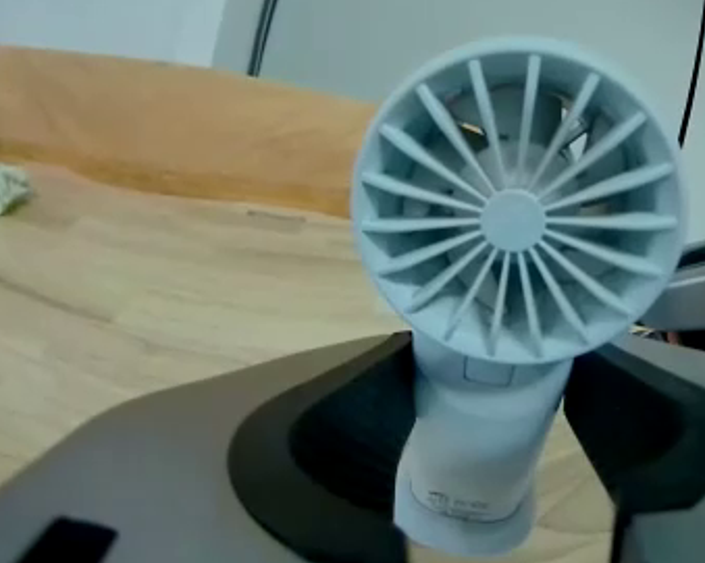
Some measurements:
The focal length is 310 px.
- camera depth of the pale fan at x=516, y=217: 5.2cm
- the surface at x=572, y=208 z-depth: 4.8cm
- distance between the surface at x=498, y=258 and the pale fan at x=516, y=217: 1.0cm
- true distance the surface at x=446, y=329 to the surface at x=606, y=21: 133.8cm
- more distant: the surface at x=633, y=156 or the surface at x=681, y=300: the surface at x=681, y=300
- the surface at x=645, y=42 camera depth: 59.9cm
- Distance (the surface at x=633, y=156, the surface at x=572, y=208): 1.7cm
